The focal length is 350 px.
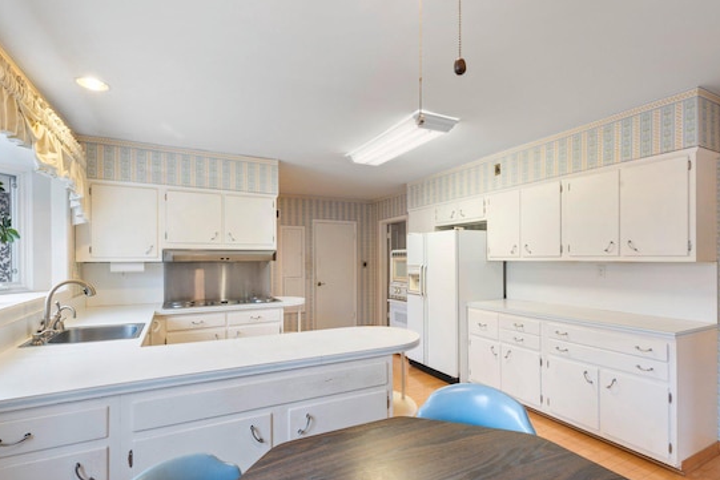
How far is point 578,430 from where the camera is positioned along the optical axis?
8.84 feet

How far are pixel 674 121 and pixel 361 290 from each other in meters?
4.84

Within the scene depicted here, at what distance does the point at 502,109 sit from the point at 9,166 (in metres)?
3.71

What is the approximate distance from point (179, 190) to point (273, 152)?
100cm

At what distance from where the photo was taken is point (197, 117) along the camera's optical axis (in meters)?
2.80

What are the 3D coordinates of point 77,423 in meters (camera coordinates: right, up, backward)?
(-1.03, -0.67, -1.28)

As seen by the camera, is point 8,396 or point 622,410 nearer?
point 8,396

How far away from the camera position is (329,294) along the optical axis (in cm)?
612

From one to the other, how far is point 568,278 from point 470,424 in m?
2.61

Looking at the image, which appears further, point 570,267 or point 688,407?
point 570,267

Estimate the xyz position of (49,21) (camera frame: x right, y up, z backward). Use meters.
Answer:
(-1.43, 1.00, -1.71)

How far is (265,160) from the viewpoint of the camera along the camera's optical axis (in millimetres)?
3920

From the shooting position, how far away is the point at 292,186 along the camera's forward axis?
211 inches

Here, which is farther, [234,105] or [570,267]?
[570,267]

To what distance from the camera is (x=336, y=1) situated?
1.55 metres

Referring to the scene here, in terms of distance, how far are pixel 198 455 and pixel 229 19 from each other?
177 cm

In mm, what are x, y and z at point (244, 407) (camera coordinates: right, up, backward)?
(-496, -724, -1496)

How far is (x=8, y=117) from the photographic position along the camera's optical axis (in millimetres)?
1715

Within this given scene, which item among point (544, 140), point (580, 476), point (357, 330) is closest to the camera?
point (580, 476)

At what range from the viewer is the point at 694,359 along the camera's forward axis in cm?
222

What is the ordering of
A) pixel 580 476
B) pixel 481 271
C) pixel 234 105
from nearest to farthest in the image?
pixel 580 476
pixel 234 105
pixel 481 271

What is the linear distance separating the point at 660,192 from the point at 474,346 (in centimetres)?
203

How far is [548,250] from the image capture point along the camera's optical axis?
312cm
